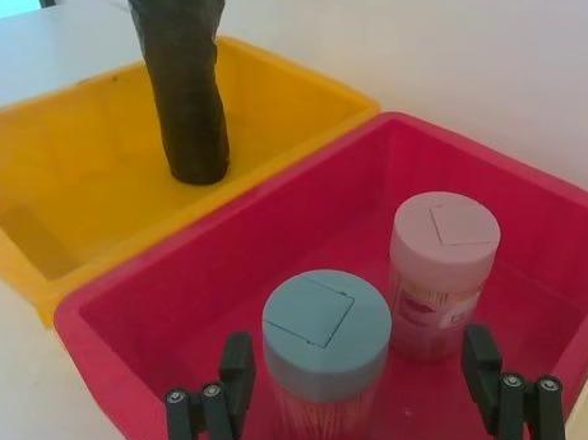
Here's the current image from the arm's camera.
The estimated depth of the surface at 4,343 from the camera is 11.4 inches.
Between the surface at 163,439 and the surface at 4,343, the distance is 6.5 inches.
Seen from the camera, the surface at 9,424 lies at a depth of 10.0 inches.
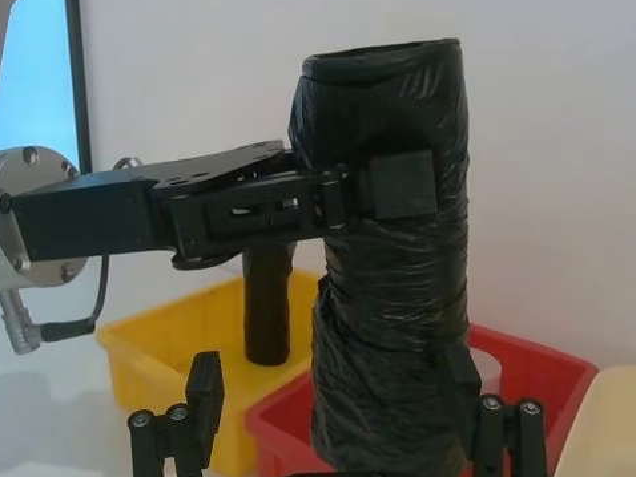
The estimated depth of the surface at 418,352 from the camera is 6.9 inches.
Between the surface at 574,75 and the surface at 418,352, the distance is 15.8 inches.
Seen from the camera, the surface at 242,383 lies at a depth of 19.7 inches.
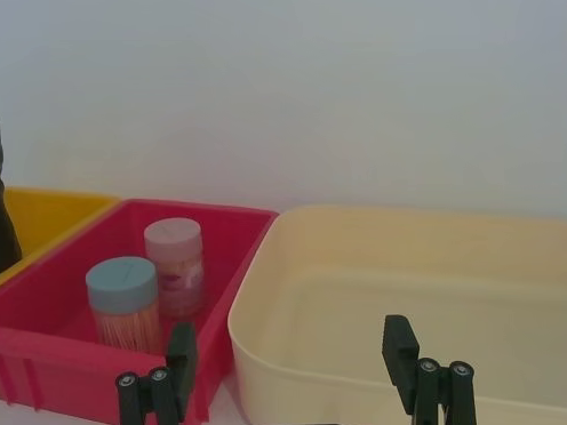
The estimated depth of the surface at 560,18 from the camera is 17.1 inches.
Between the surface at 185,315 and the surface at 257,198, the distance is 7.6 inches.
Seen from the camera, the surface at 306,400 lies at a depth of 9.7 inches.
